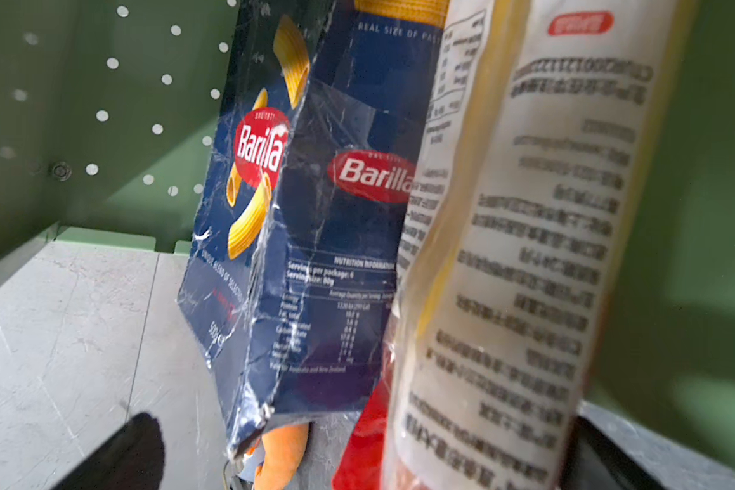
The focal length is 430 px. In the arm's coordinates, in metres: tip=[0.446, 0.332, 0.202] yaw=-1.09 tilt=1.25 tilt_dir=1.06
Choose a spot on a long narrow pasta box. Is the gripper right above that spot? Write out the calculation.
Long narrow pasta box: pixel (287, 290)
Spot straight below the gripper: (533, 427)
Offset right in the image: about -0.038 m
Offset up in the image: about 0.038 m
Image right, in the arm's axes = (cos(yaw), sin(yaw)) = (cos(-1.09), sin(-1.09)) = (0.462, -0.887)
Image up, in the arm's axes = (-sin(yaw), cos(yaw)) = (0.887, 0.462)
Move = offset right * image right + offset up * image up = -0.038 * (0.462, -0.887) + 0.038 * (0.887, 0.462) = (0.016, 0.051) m
Target = tip + move = (0.446, 0.332) + (0.016, 0.051) = (0.462, 0.383) m
Distance to move = sqrt(0.016^2 + 0.051^2) = 0.053 m
Lined up (within 0.02 m)? 0.053 >= 0.02, so no
